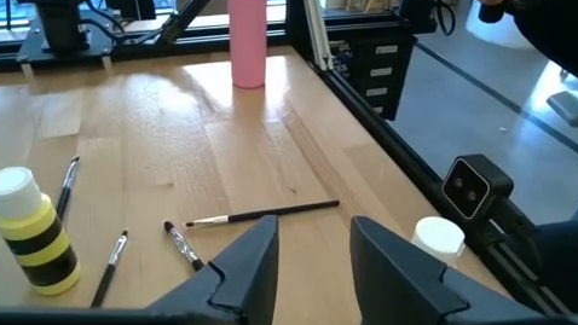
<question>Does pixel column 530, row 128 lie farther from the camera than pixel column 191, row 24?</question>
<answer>yep</answer>
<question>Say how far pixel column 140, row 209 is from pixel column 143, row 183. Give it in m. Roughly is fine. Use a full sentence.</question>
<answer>In the real scene, pixel column 140, row 209 and pixel column 143, row 183 are separated by 0.04 meters, point to point.</answer>
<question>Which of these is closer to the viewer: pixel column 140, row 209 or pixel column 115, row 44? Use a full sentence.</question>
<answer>Between pixel column 140, row 209 and pixel column 115, row 44, the lens is nearest to pixel column 140, row 209.</answer>
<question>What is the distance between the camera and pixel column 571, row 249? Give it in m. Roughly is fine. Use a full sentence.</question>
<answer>Pixel column 571, row 249 lies at roughly 0.55 meters from the camera.</answer>
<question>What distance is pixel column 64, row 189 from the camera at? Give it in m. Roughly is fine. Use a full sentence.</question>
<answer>Pixel column 64, row 189 lies at roughly 0.36 meters from the camera.</answer>
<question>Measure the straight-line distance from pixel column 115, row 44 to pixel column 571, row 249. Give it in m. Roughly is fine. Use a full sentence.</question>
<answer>Taking depth into account, pixel column 115, row 44 and pixel column 571, row 249 are 0.72 meters apart.</answer>
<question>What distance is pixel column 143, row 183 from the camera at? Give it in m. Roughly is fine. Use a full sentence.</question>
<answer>Pixel column 143, row 183 appears at a camera distance of 0.38 meters.</answer>
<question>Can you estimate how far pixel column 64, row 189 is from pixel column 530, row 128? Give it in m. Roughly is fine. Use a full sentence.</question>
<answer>In the real scene, pixel column 530, row 128 and pixel column 64, row 189 are separated by 2.34 meters, point to point.</answer>
